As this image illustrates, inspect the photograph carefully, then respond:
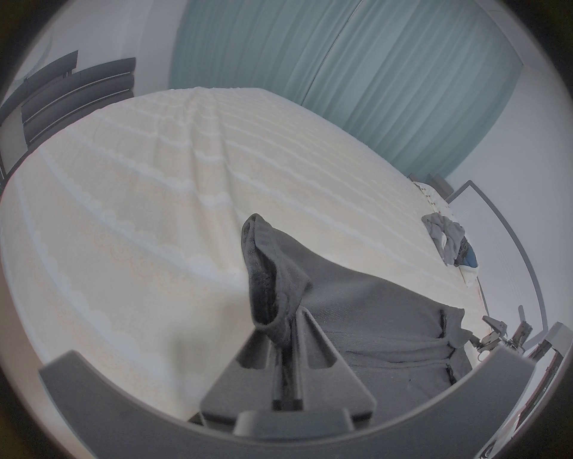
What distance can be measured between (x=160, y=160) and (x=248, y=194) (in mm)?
130

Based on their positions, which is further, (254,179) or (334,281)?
(254,179)

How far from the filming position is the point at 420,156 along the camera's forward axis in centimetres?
113.2

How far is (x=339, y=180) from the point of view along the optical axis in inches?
13.34

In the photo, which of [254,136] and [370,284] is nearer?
[370,284]

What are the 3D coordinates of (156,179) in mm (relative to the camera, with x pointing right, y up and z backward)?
(-151, 59, -143)

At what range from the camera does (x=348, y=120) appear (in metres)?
1.135

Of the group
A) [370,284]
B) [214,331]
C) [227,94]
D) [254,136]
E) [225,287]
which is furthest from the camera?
[227,94]

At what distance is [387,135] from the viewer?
3.684 feet

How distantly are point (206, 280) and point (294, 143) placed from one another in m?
0.374

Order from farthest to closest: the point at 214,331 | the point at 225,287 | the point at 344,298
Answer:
the point at 344,298 > the point at 225,287 > the point at 214,331

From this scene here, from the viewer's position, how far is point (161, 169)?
6.03 inches

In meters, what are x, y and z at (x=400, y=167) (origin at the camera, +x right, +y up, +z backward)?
(1.172, 0.635, -1.288)

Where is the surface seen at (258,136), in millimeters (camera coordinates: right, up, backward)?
(-61, 209, -312)

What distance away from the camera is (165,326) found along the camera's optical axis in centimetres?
8.1

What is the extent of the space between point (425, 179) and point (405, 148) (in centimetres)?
44.3

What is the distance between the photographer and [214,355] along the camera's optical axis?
0.085 meters

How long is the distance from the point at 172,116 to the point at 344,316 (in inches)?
17.87

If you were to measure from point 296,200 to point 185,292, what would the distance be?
0.181m

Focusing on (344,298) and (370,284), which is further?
(370,284)

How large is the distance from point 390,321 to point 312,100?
1.547m

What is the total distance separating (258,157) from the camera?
0.256 meters

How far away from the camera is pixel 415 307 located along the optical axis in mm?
191
